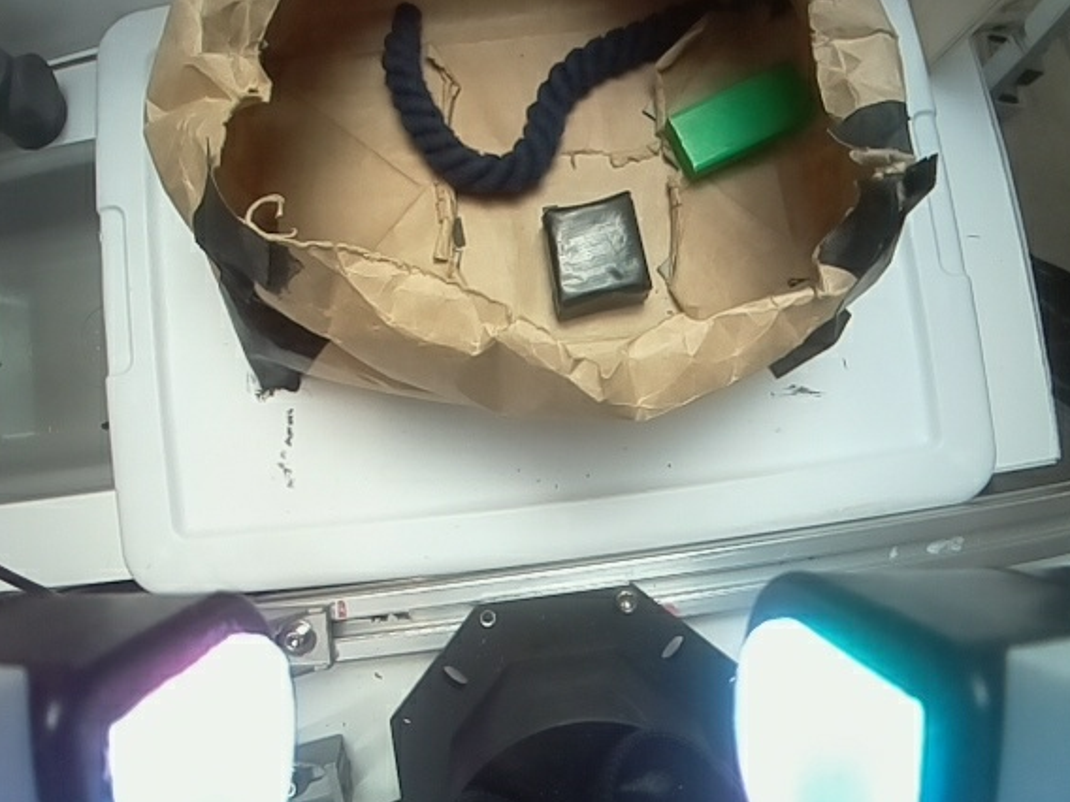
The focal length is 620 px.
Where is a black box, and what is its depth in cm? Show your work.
Position in the image: (596, 253)
Opposite edges: (584, 206), (605, 309)
Size in pixels = sqrt((605 - 584)**2 + (309 - 206)**2) = 105 px
Real size ~ 4.6 cm
Distance = focal length * real size / size in pixels = 620 * 4.6 / 105 = 27.2 cm
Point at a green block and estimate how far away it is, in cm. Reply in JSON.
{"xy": [739, 123], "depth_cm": 27.1}
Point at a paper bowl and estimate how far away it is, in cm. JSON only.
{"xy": [486, 339], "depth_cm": 16.8}
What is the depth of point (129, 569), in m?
0.28
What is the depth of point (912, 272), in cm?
28.2
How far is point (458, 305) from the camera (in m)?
0.17
